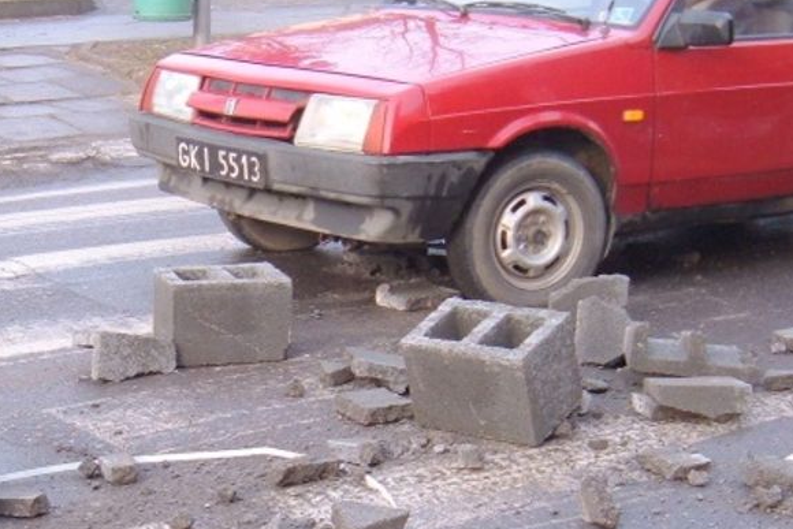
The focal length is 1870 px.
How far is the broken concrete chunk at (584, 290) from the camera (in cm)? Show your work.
Edges: (548, 297), (630, 289)
Actual span ≈ 32.6 cm
Span in pixels = sqrt((630 - 548)^2 + (297 - 289)^2) = 82 px
Depth = focal length * actual span / span in pixels = 1870 * 32.6 / 82 = 743.4 cm
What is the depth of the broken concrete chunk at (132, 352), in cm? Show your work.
Edges: (90, 358), (176, 358)
Actual span ≈ 32.3 cm
Span in pixels = 176 - 90 = 86 px
Depth = focal length * actual span / span in pixels = 1870 * 32.3 / 86 = 702.3 cm
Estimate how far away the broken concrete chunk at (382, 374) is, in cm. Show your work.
Edges: (348, 356), (407, 376)
Actual span ≈ 22.5 cm
Span in pixels = sqrt((407 - 348)^2 + (376 - 356)^2) = 62 px
Depth = focal length * actual span / span in pixels = 1870 * 22.5 / 62 = 678.6 cm
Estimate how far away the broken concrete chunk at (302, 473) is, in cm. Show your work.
Edges: (274, 478), (340, 464)
Actual span ≈ 20.9 cm
Span in pixels = sqrt((340 - 274)^2 + (478 - 464)^2) = 67 px
Depth = focal length * actual span / span in pixels = 1870 * 20.9 / 67 = 583.3 cm
